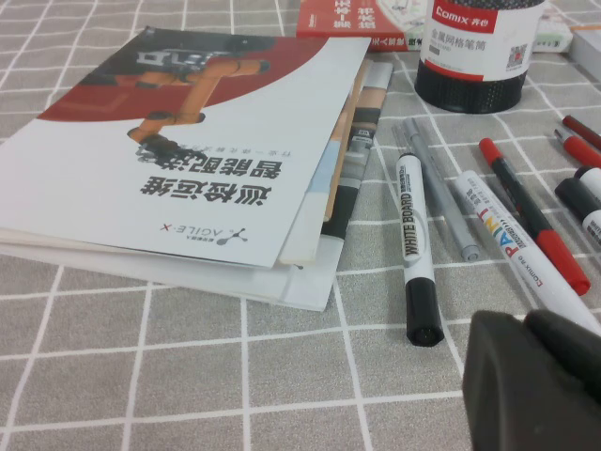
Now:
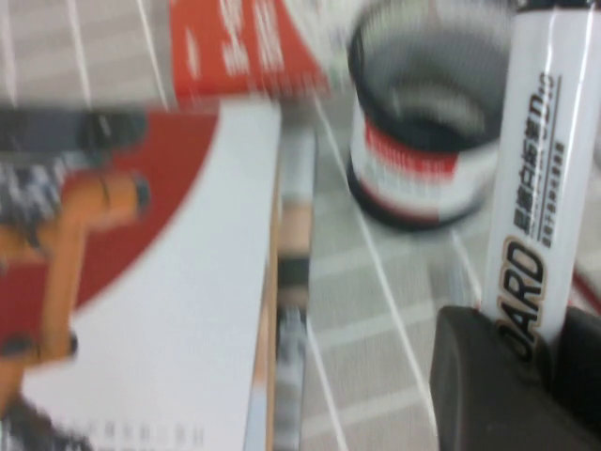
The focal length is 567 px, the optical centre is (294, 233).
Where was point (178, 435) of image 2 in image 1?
[271, 154]
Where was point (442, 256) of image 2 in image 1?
[484, 121]
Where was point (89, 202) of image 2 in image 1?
[226, 68]
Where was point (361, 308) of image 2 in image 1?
[416, 137]
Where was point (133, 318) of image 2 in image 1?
[247, 111]
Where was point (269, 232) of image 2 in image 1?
[353, 86]
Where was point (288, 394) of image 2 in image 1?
[354, 162]
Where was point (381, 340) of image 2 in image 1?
[430, 151]
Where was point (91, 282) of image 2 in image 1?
[221, 97]
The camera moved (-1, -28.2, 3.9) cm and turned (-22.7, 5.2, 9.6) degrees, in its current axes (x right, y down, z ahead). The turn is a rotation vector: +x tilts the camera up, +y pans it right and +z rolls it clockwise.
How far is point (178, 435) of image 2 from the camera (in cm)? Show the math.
In image 1: (271, 154)
Lens distortion: small
Corrected for the turn = (271, 154) rotated by (22.7, -5.2, -9.6) degrees = (175, -93)
Shift in y = -93 - 435 = -528 px
Pixels from centre = -93 - 233 = -326 px
Depth = (focal length * move down - pixels from centre * move ahead) / shift = (567 * (-28.2) - (-326) * 3.9) / (-528) = (-15989.4 - (-1271.4)) / (-528) = -14718 / (-528) = 27.9 cm
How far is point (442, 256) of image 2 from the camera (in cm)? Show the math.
In image 1: (484, 121)
Lens distortion: small
Corrected for the turn = (484, 121) rotated by (22.7, -5.2, -9.6) degrees = (413, -173)
Shift in y = -173 - 256 = -429 px
Pixels from centre = -173 - 233 = -406 px
Depth = (focal length * move down - pixels from centre * move ahead) / shift = (567 * (-28.2) - (-406) * 3.9) / (-429) = (-15989.4 - (-1583.4)) / (-429) = -14406 / (-429) = 33.6 cm
